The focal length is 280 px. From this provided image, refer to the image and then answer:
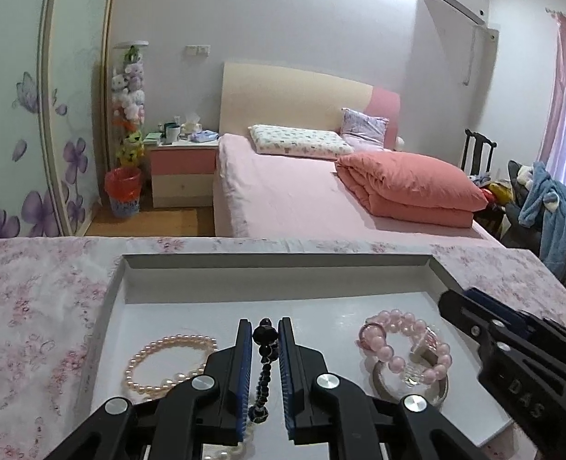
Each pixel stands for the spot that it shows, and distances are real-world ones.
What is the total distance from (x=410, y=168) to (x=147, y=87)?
179.9cm

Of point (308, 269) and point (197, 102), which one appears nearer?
point (308, 269)

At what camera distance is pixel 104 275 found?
0.771 feet

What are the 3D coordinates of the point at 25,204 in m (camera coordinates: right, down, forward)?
(-1.112, -0.149, 0.851)

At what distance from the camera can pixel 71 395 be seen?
12.6 cm

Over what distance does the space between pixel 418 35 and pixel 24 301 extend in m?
2.964

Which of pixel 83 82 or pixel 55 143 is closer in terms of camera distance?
pixel 55 143

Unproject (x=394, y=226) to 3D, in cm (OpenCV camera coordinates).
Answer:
(48.5, -2.3, 117.0)

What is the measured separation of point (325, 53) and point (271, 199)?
1.497 meters

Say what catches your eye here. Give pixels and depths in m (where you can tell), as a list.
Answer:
- pink bed (311,187): 1.367 m
- silver bangle (381,382)
- black bead string (265,371)
- nightstand (183,164): 1.752 m
- cream pearl bracelet (155,366)
- white tray (275,263): 0.255 m

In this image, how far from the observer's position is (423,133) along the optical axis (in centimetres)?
242.9

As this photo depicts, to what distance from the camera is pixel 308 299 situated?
254mm

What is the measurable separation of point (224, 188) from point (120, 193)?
802 millimetres

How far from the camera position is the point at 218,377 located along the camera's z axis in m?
0.079

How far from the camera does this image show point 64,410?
0.378 feet

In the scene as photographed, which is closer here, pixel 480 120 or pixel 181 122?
pixel 181 122

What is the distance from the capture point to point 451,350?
0.218 metres

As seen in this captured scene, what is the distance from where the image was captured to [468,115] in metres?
2.439
